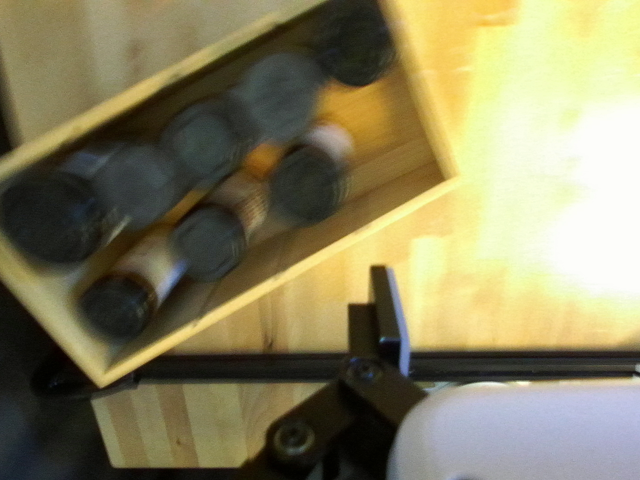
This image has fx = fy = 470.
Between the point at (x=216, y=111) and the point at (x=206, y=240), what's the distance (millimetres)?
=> 76 mm.
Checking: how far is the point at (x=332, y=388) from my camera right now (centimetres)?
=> 10.7 cm.
